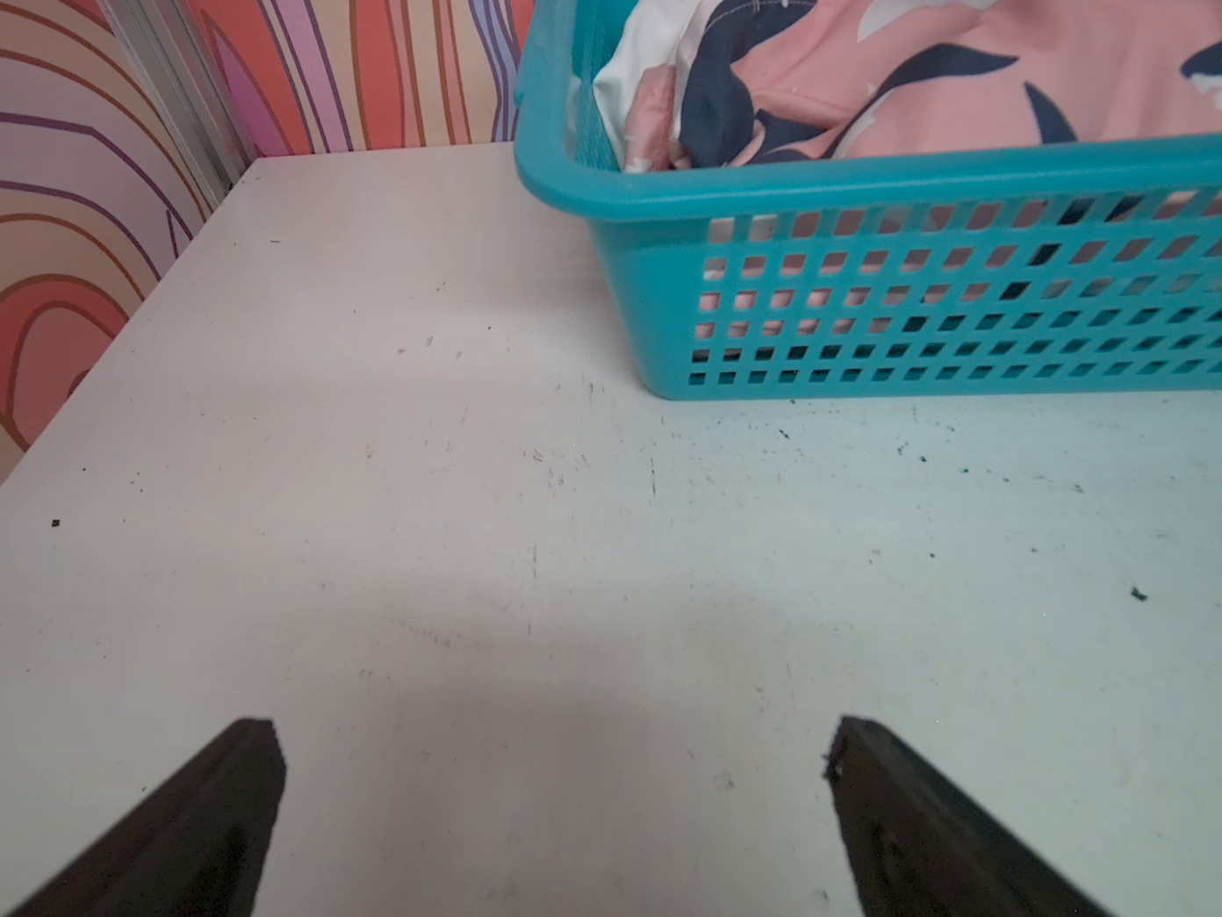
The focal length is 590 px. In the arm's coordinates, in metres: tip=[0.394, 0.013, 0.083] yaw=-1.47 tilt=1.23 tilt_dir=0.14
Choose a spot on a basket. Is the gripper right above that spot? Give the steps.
Basket: at (1176, 263)
Where the gripper would land: (579, 848)
Error right in the image ≈ 0.178 m
Error up in the image ≈ 0.116 m
Image right, in the arm's axes = (cos(yaw), sin(yaw)) = (cos(-1.47), sin(-1.47)) = (0.101, -0.995)
Image up, in the arm's axes = (-sin(yaw), cos(yaw)) = (0.995, 0.101)
Move = error right × image right + error up × image up = 0.178 × (0.101, -0.995) + 0.116 × (0.995, 0.101) = (0.133, -0.165) m
Target = tip + move = (0.394, 0.013) + (0.133, -0.165) = (0.527, -0.152) m
Length of the move = √(0.133² + (-0.165)²) = 0.212 m
Lined up (within 0.02 m)? 0.212 ≥ 0.02, so no
